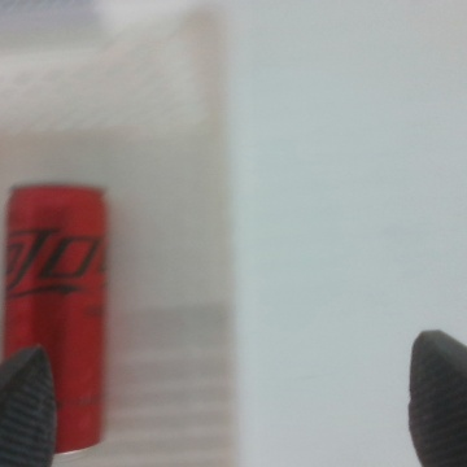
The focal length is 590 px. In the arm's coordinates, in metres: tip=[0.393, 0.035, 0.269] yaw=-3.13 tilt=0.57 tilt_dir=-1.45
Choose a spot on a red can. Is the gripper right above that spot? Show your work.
Red can: at (56, 311)
Where the gripper would land: (263, 352)
Offset right in the picture ≈ -0.106 m
Offset up in the picture ≈ 0.027 m
Picture right, in the arm's axes = (cos(yaw), sin(yaw)) = (cos(-3.13), sin(-3.13)) = (-1.000, -0.012)
Picture up, in the arm's axes = (-sin(yaw), cos(yaw)) = (0.012, -1.000)
Move = offset right × picture right + offset up × picture up = -0.106 × (-1.000, -0.012) + 0.027 × (0.012, -1.000) = (0.106, -0.026) m
New position = tip + move = (0.393, 0.035) + (0.106, -0.026) = (0.499, 0.009) m
Length of the move = √(0.106² + (-0.026)²) = 0.109 m
Lined up (within 0.02 m)? 0.109 ≥ 0.02, so no
